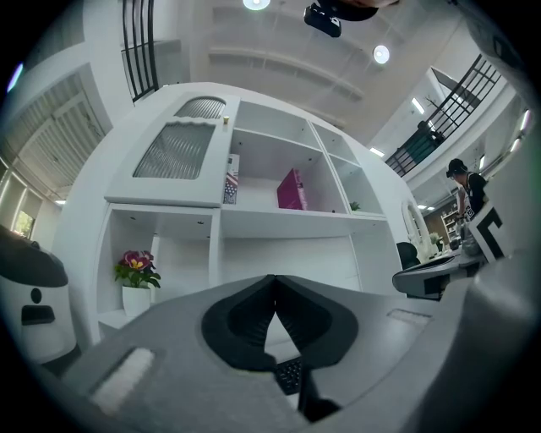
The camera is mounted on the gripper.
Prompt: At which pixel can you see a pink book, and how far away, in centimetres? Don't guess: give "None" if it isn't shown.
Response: (292, 191), 50.8 centimetres

